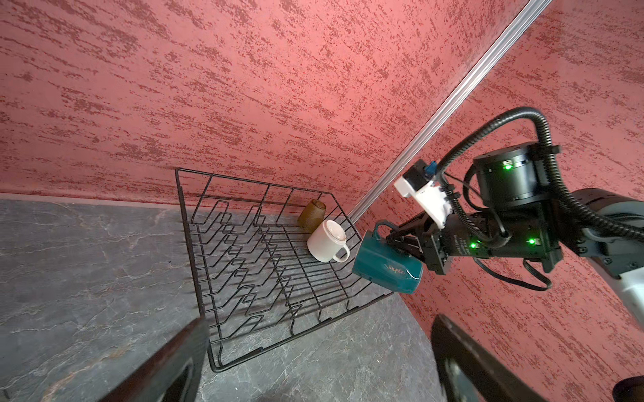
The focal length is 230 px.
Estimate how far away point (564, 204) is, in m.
0.243
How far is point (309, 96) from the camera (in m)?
0.495
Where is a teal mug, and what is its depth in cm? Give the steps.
Location: (386, 267)
Opposite edges: (361, 245), (421, 273)
Apparent size = sqrt((421 - 361)**2 + (273 - 245)**2) = 66 px
Actual size ~ 10.7 cm
Distance = focal length * actual size / apparent size = 230 * 10.7 / 66 = 37.3 cm
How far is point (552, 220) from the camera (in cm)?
25.7
